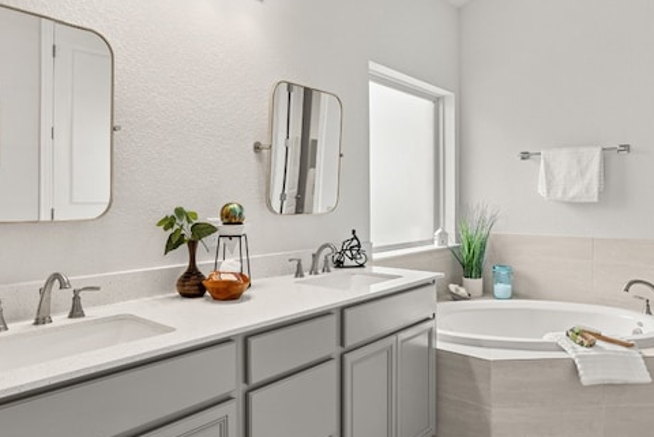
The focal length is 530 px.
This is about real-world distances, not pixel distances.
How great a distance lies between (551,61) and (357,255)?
2.01 meters

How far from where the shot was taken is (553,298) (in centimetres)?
363

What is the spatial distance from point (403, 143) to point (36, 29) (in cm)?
249

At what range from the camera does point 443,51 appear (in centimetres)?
372

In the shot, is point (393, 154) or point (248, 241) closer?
point (248, 241)

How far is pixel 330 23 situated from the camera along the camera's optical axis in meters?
2.69

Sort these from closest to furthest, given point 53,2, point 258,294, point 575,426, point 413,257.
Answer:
1. point 53,2
2. point 258,294
3. point 575,426
4. point 413,257

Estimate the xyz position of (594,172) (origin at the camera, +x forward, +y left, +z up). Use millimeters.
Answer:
(3380, -1665, 292)

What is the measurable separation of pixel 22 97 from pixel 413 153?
104 inches

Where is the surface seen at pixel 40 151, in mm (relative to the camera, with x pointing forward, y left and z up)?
(1555, 867, 202)

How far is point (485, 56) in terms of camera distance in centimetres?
383

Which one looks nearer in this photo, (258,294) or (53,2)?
(53,2)

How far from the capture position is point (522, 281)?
376 centimetres

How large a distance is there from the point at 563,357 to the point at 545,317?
1028mm

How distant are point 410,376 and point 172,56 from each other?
5.38 feet

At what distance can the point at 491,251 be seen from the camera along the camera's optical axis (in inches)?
153

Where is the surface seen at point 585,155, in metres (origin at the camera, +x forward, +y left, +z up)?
(3.41, -1.62, 0.40)

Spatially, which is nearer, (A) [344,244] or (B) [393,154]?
(A) [344,244]

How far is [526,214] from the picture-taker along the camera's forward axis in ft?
12.3

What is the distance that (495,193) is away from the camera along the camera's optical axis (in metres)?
3.85

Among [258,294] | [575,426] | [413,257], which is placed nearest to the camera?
[258,294]

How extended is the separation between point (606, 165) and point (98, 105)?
3.04 m

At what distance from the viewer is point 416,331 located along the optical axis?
2367mm
